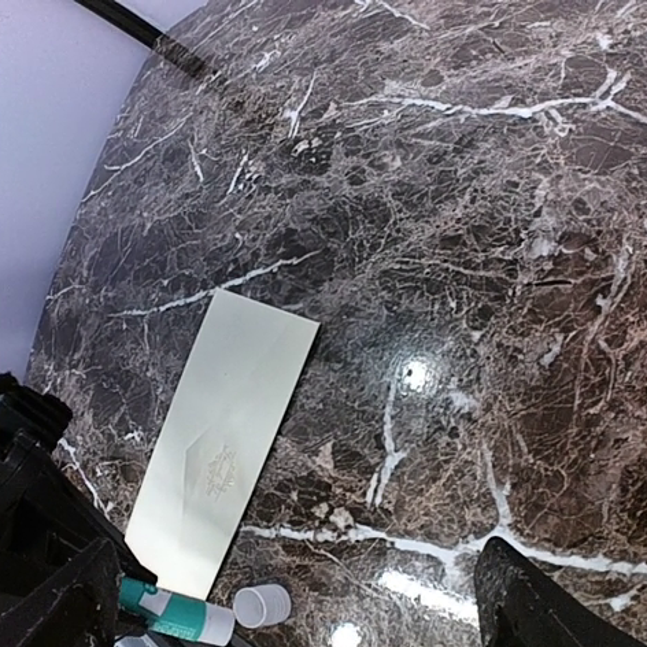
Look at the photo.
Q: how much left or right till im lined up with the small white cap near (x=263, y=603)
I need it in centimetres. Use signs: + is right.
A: -1.7
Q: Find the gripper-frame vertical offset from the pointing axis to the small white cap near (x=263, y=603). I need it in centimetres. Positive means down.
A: 13.3
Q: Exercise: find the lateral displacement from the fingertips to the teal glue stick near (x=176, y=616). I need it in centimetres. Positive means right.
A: -5.8
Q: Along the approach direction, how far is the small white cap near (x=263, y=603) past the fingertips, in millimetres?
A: 71
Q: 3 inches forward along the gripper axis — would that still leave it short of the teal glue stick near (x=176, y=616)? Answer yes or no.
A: no
